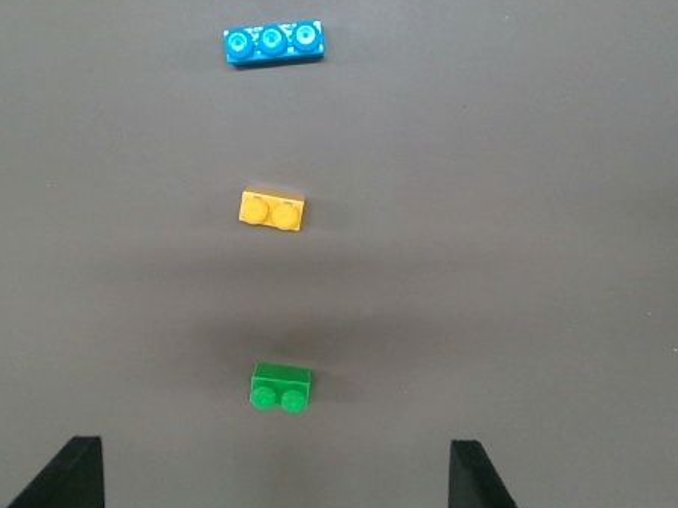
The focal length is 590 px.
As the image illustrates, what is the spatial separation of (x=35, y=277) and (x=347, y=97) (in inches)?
15.53

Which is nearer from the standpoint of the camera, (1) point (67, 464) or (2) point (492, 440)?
(1) point (67, 464)

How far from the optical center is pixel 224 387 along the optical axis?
26.63 inches

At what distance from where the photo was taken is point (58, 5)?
56.7 cm

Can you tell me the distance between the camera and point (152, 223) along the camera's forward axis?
2.052ft

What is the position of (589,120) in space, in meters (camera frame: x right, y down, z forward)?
(0.260, -0.139, 0.612)

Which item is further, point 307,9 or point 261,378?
point 261,378

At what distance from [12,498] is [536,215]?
70.1cm

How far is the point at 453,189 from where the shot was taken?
2.054 feet

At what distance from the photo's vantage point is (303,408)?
628 mm

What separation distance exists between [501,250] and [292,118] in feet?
0.872

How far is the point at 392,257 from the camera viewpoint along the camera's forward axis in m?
0.643

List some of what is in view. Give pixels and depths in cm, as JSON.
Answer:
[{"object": "blue three-stud brick", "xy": [274, 43], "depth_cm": 54.3}, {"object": "yellow block", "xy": [274, 209], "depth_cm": 59.0}, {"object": "green two-stud brick", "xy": [279, 387], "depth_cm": 63.1}]

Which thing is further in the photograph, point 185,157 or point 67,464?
point 185,157

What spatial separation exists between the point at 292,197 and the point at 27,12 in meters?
0.327

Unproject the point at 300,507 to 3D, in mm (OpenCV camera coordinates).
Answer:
(-47, 307, 720)

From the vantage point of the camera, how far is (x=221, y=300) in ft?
2.131

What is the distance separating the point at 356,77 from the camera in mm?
594
